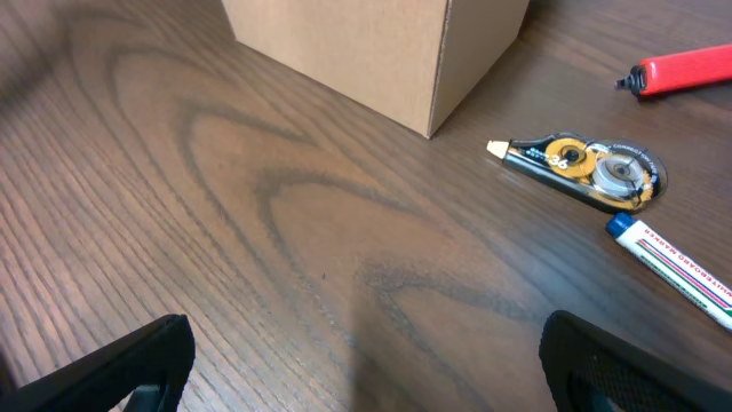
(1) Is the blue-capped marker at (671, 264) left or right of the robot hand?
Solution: It's right for the blue-capped marker at (671, 264).
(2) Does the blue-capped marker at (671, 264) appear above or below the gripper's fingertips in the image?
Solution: In the image, the blue-capped marker at (671, 264) is above the gripper's fingertips.
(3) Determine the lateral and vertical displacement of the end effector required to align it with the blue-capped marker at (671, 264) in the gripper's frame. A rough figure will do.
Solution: The gripper should go 15 cm to the right and 3 cm down.
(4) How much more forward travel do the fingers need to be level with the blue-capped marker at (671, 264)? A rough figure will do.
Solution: 8 cm.
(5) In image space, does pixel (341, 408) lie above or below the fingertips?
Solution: Pixel (341, 408) appears below the fingertips in the photo.
